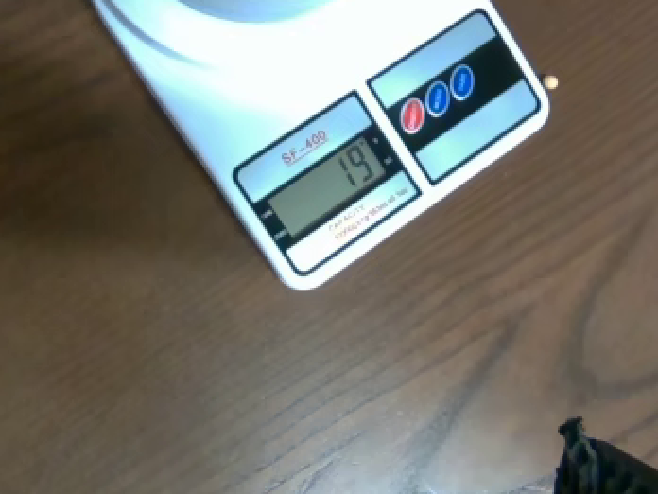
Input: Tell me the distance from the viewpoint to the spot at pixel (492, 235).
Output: It's about 300 millimetres away.
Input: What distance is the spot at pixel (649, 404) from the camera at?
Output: About 304 millimetres.
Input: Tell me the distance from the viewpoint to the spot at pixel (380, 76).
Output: Maybe 277 millimetres.
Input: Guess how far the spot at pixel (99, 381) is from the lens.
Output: 258 millimetres.
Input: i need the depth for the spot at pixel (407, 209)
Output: The depth is 279 millimetres.
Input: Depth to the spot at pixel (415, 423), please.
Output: I'd estimate 282 millimetres.
